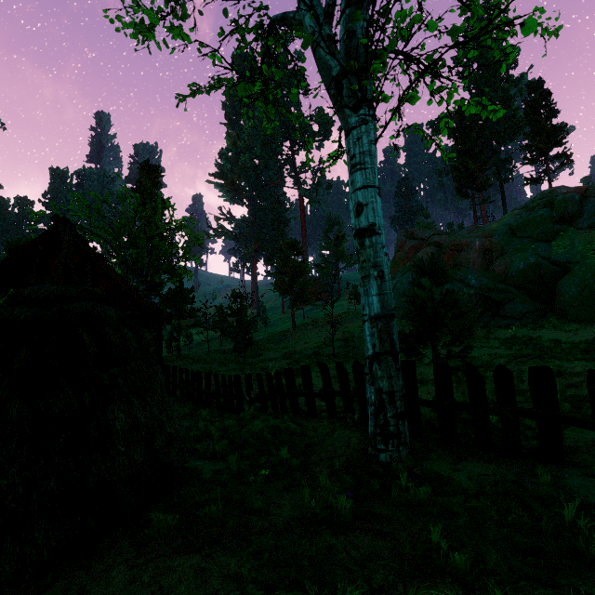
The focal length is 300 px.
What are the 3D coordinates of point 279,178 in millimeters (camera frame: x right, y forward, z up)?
(-4780, 78438, 31252)

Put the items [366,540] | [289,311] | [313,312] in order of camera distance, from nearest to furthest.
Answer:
[366,540] < [313,312] < [289,311]

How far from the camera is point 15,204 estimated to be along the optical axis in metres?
69.3

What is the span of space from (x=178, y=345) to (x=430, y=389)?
25.1 meters

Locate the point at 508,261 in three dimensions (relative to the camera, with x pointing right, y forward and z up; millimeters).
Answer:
(20538, 29016, 3491)

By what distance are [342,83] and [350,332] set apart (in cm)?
2576

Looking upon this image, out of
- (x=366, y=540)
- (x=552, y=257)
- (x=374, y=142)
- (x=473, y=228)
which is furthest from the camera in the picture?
(x=473, y=228)

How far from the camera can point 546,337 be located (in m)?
16.4

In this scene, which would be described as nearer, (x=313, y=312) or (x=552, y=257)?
(x=552, y=257)

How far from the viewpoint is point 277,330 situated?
45625 millimetres

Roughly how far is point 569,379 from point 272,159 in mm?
69322

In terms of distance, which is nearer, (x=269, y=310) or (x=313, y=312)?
(x=313, y=312)

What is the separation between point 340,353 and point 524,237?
77.1 feet

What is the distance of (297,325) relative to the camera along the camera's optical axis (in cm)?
3834

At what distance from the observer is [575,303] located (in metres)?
18.2

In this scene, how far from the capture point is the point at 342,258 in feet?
186

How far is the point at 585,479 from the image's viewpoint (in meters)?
3.50

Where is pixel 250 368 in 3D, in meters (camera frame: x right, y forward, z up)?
(-2.99, 18.97, -4.53)

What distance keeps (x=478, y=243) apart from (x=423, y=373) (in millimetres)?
23274

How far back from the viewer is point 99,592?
2541 mm

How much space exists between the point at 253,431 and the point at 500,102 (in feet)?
226

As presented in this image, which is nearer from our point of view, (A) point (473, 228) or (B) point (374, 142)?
(B) point (374, 142)

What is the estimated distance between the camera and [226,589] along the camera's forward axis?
7.91 feet
